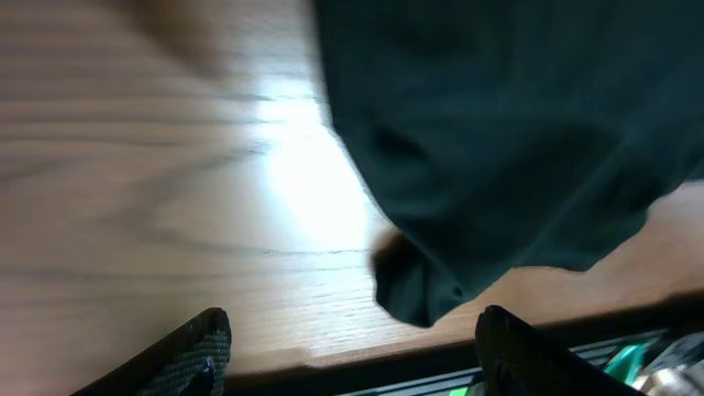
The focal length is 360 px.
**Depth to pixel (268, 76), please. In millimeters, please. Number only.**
120

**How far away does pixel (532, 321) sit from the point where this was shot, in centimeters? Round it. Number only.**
28

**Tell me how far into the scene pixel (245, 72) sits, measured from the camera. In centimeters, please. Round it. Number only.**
12

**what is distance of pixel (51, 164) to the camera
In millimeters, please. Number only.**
125

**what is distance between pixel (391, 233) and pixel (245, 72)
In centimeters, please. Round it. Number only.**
10

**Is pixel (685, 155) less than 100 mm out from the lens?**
No

